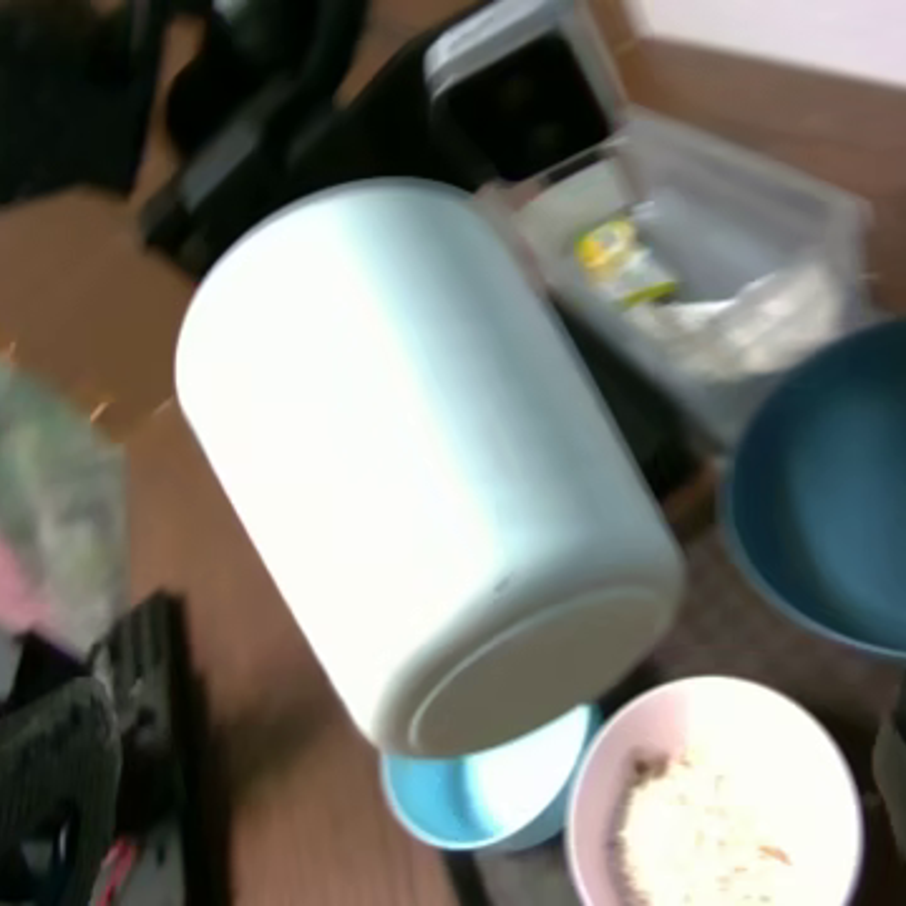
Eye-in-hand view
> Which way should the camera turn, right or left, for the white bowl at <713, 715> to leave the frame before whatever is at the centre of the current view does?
Left.
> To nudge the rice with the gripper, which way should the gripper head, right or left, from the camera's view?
Right.
